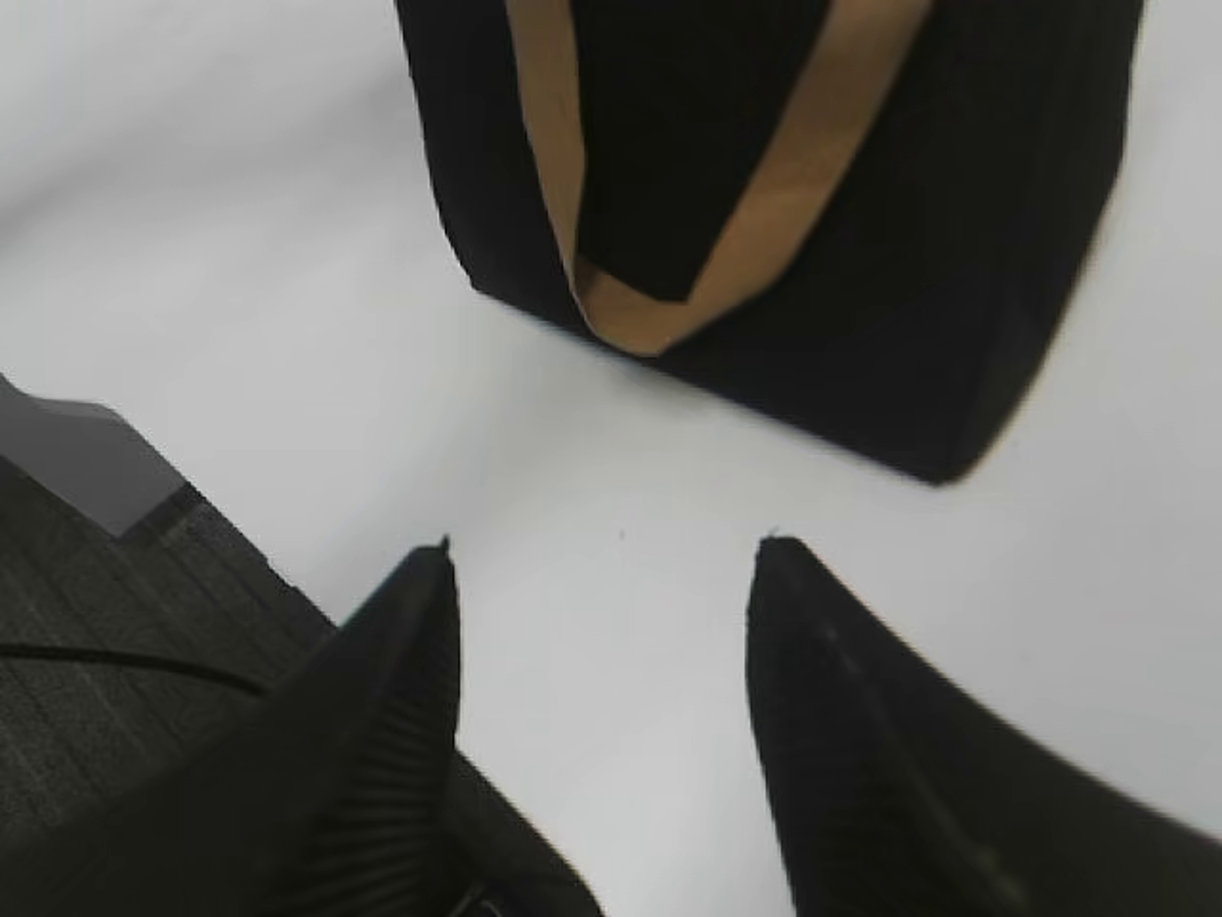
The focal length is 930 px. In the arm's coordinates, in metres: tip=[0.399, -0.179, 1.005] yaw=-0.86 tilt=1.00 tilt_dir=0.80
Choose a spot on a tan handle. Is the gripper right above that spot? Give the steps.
Tan handle: pixel (867, 37)
Where the gripper would land: (694, 870)
Gap right in the image ≈ 0.070 m
Gap up in the image ≈ 0.185 m
Image right, in the arm's axes = (cos(yaw), sin(yaw)) = (cos(-0.86), sin(-0.86)) = (0.652, -0.758)
Image up, in the arm's axes = (-sin(yaw), cos(yaw)) = (0.758, 0.652)
Move = gap right × image right + gap up × image up = 0.070 × (0.652, -0.758) + 0.185 × (0.758, 0.652) = (0.186, 0.068) m
Goal = tip + move = (0.399, -0.179) + (0.186, 0.068) = (0.585, -0.111) m
Distance to move = √(0.186² + 0.068²) = 0.198 m
Lined up (within 0.02 m)? 0.198 ≥ 0.02, so no
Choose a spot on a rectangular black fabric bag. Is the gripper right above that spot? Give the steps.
Rectangular black fabric bag: pixel (898, 342)
Where the gripper would land: (694, 870)
Gap right in the image ≈ 0.086 m
Gap up in the image ≈ 0.153 m
Image right, in the arm's axes = (cos(yaw), sin(yaw)) = (cos(-0.86), sin(-0.86)) = (0.652, -0.758)
Image up, in the arm's axes = (-sin(yaw), cos(yaw)) = (0.758, 0.652)
Move = gap right × image right + gap up × image up = 0.086 × (0.652, -0.758) + 0.153 × (0.758, 0.652) = (0.172, 0.035) m
Goal = tip + move = (0.399, -0.179) + (0.172, 0.035) = (0.571, -0.144) m
Distance to move = √(0.172² + 0.035²) = 0.176 m
Lined up (within 0.02 m)? 0.176 ≥ 0.02, so no
